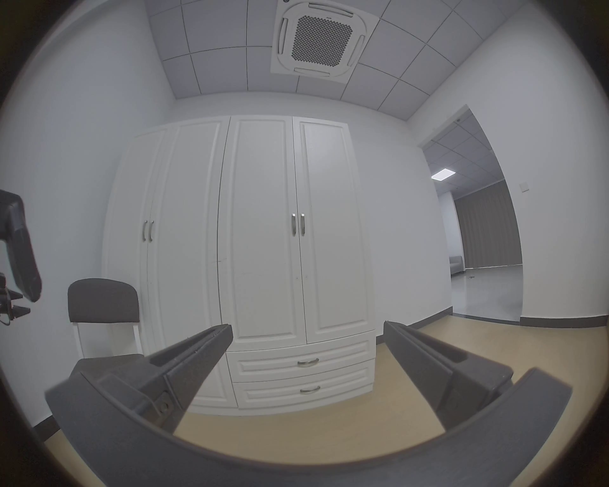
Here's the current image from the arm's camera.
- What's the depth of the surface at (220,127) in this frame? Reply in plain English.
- The surface at (220,127) sits 81 centimeters from the camera.
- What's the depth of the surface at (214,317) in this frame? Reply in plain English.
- The surface at (214,317) sits 67 centimeters from the camera.
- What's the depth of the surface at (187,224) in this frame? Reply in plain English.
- The surface at (187,224) sits 70 centimeters from the camera.
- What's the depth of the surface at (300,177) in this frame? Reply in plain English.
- The surface at (300,177) sits 85 centimeters from the camera.
